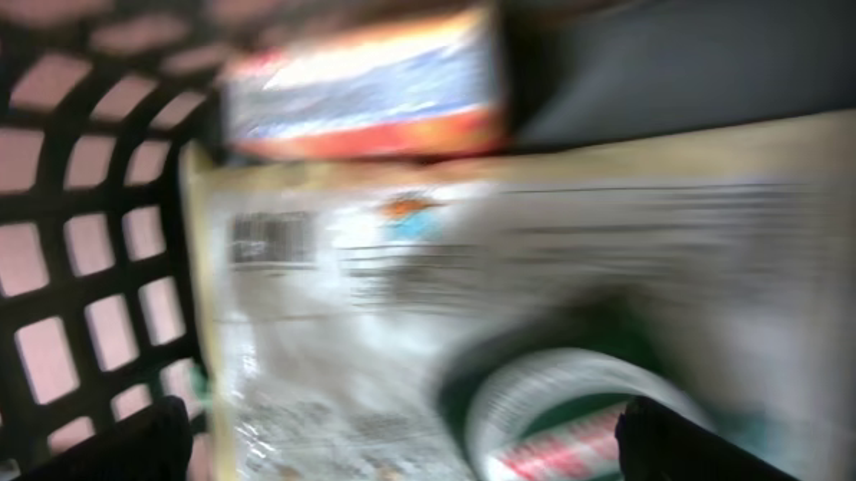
Prompt: Give the straight-line distance between the orange-red package at (385, 91) and the tool tip. I need it in millimetres. Return JSON.
Response: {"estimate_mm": 74}

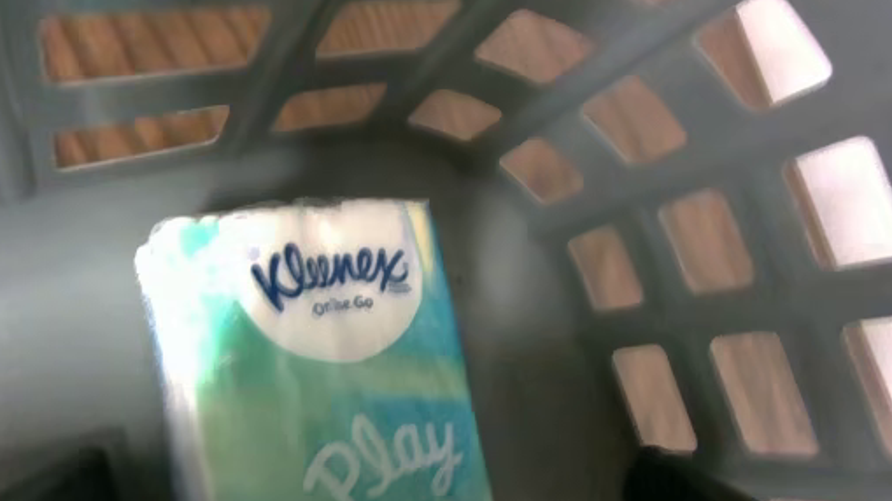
Prompt: Give the straight-line distance between the green packet at (333, 477) and the tool tip. I need it in millimetres. Return JSON.
Response: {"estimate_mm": 10}

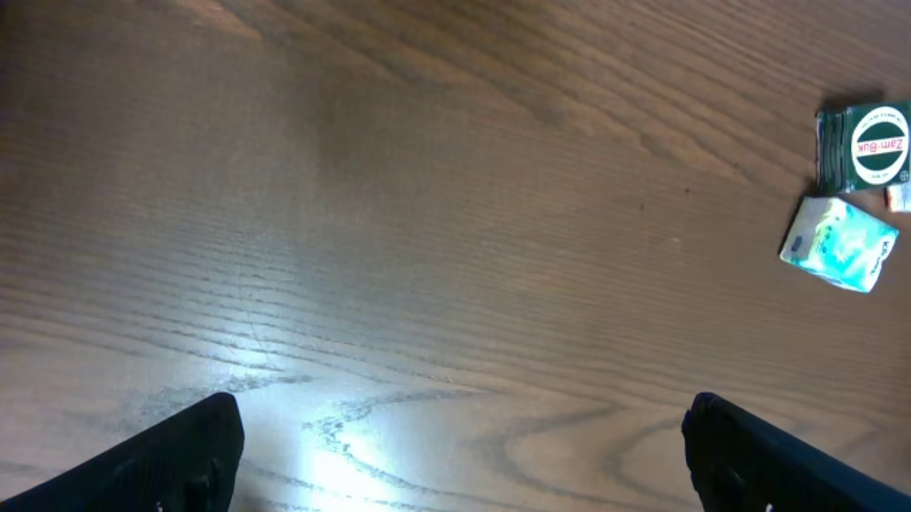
Prompt: Give the straight-line distance between the green tissue pack at (840, 242) and the tool tip. I need it in millimetres. Return JSON.
Response: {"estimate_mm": 387}

